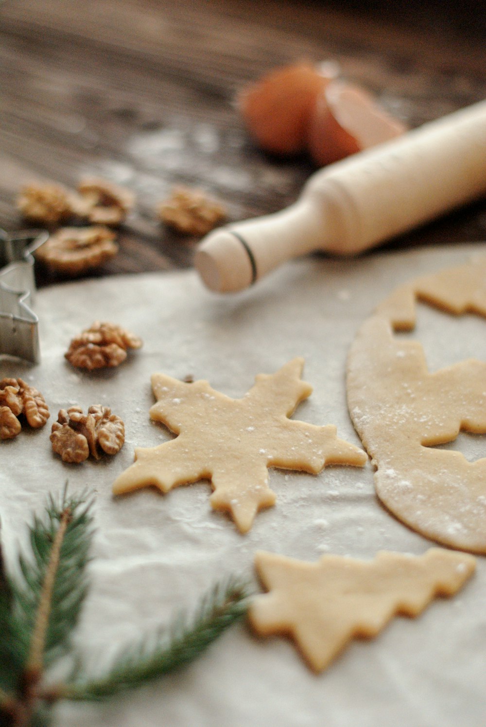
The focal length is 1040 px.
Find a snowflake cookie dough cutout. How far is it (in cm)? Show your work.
Pixel: (235, 441)
Edges: (135, 451), (359, 449)
Size in the image = √((359 - 135)² + (451 - 449)²) = 224 px
Physical size ≈ 7.8 cm
Distance = focal length × physical size / size in the image = 1040 × 7.8 / 224 = 36.2 cm
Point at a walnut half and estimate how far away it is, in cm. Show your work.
Pixel: (78, 249)
Edges: (35, 257), (114, 242)
Size in the image = √((114 - 35)² + (257 - 242)²) = 80 px
Physical size ≈ 3.5 cm
Distance = focal length × physical size / size in the image = 1040 × 3.5 / 80 = 45.5 cm
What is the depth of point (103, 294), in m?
0.434
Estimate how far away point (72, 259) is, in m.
0.439
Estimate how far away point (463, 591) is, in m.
0.326
